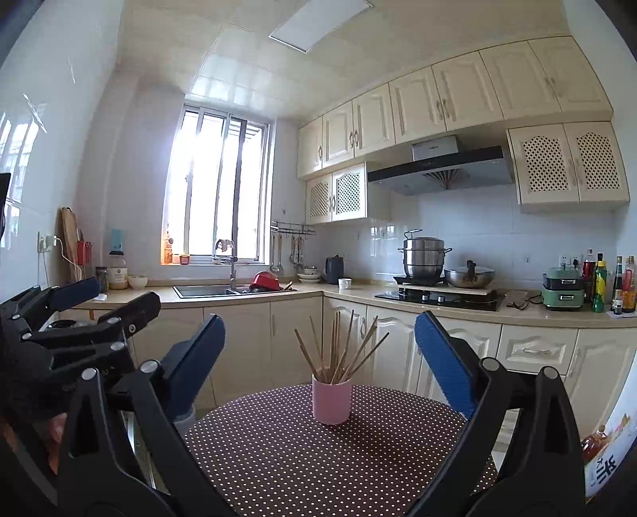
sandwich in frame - 0
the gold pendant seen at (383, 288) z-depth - Gold pendant not found
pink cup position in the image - (331, 402)
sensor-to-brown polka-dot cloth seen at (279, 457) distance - 0.31 m
